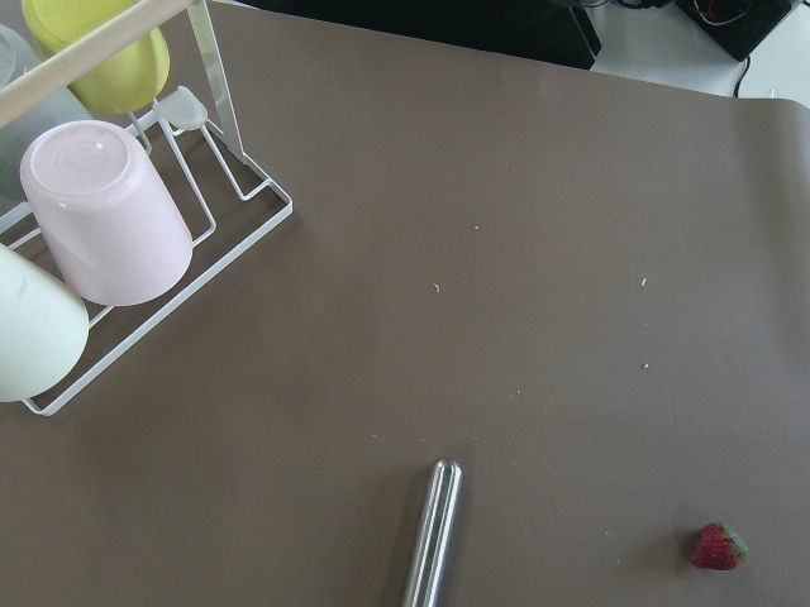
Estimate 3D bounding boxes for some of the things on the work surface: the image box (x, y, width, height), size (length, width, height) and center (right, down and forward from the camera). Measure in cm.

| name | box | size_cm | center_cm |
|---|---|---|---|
| red strawberry | [692, 522, 56, 48] | [3.0, 2.8, 2.9] | [22.2, 17.3, 42.0] |

